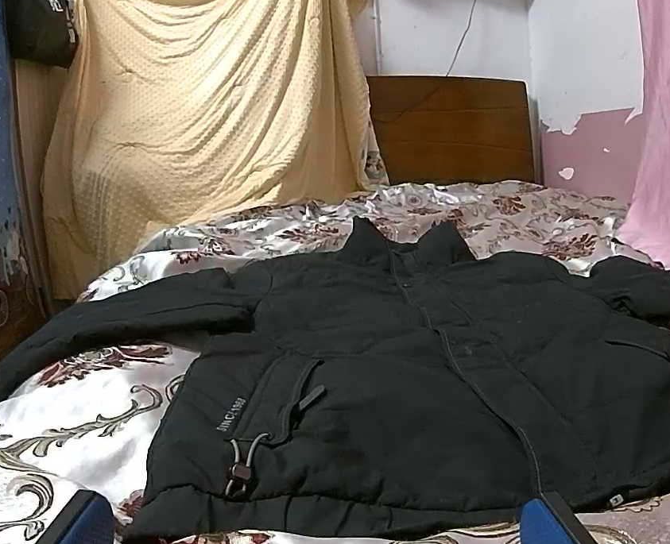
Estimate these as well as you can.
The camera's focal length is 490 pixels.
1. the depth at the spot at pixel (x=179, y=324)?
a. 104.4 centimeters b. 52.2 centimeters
b
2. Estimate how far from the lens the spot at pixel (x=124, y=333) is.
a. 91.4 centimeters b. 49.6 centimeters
b
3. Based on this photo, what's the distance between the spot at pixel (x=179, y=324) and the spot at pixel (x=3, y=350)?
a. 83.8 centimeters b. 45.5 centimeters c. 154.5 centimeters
a
